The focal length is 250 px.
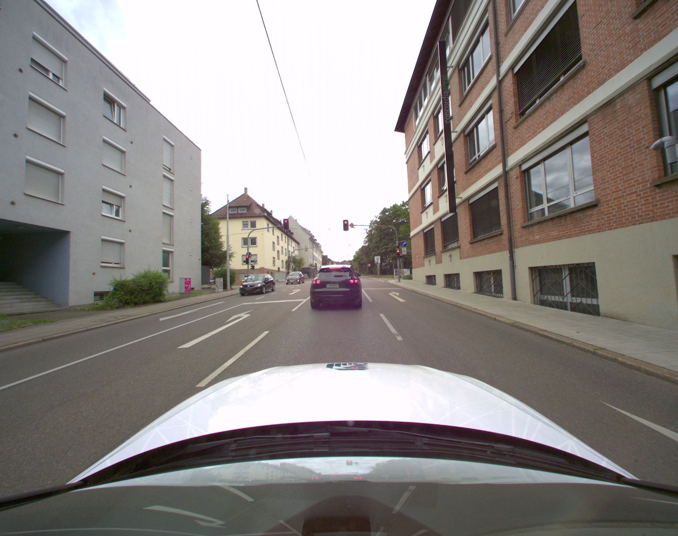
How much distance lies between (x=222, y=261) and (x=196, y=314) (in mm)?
16877

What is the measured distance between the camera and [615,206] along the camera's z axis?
19.8 feet

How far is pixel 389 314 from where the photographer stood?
8.12 meters

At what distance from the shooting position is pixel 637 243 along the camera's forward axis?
5612mm

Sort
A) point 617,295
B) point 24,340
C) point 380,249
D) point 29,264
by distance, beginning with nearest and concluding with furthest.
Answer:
point 617,295 < point 24,340 < point 29,264 < point 380,249

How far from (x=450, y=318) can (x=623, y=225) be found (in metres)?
4.44

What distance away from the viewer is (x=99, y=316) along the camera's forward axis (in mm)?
10118

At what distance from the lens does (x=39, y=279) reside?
12.0 m

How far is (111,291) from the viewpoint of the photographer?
14.0 metres

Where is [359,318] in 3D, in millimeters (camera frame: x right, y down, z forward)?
(469, 1543, 7556)

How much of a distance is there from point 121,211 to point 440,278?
801 inches

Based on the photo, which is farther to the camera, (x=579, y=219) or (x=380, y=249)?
(x=380, y=249)

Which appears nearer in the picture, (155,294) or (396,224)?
(155,294)

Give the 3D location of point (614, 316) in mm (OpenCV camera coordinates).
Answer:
(6532, 1193, 6117)

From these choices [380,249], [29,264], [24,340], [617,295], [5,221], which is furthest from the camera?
[380,249]

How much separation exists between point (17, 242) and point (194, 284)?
10310 mm

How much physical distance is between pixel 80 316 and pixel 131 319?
7.51 ft

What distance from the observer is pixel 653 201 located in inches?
209

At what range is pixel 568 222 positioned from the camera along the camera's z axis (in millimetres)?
7320

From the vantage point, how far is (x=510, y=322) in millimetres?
6557

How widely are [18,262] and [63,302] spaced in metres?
2.95

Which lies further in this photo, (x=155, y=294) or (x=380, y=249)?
(x=380, y=249)

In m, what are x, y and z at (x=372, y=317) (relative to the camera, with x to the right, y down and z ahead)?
(0.88, 1.55, 7.84)
